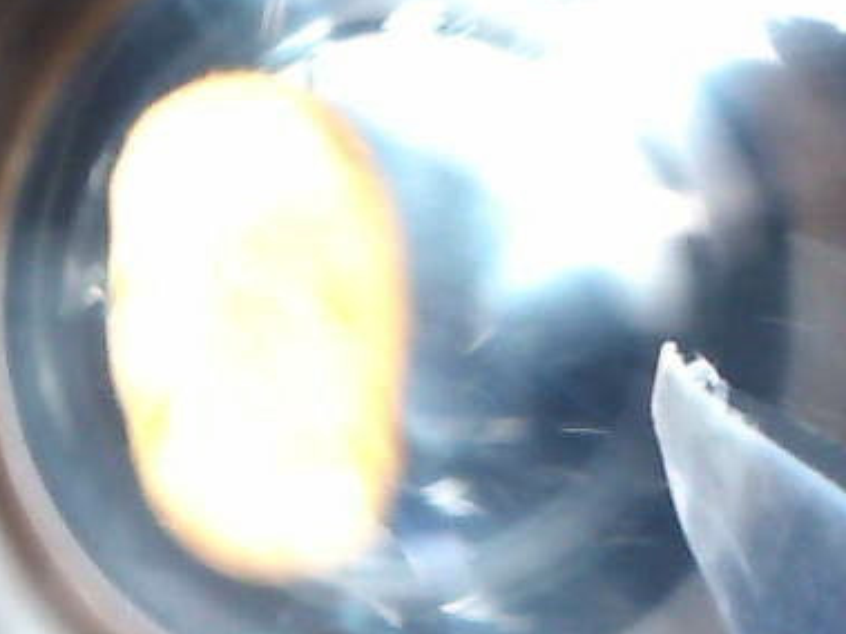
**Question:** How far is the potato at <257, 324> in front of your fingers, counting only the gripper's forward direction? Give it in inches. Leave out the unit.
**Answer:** 1.8

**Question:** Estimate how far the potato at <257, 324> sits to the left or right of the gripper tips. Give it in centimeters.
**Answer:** left 1.3

